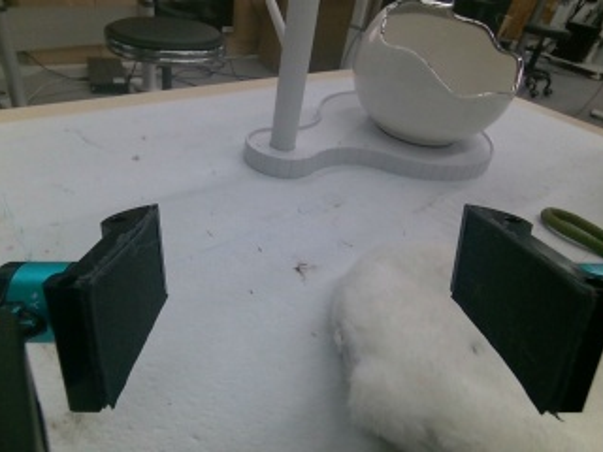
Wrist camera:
distance from the white fluffy ball at (428, 358) to the upright post at (294, 72) is roughly 8.1 inches
From the lens, the upright post at (294, 72) is about 11.3 inches away.
The distance from the camera to the white fluffy ball at (428, 358) comes out to 6.8 inches.
The depth of the point at (210, 191) is 10.9 inches.
Ranking the point at (488, 49) and the point at (210, 396) by depth, the farther comes out as the point at (488, 49).
The straight-line distance between the point at (319, 198) and the point at (210, 191) is 3.0 inches.
The straight-line distance between the point at (210, 396) and the point at (536, 187) is 13.3 inches.
The point at (536, 187) has a depth from the camera of 14.6 inches.
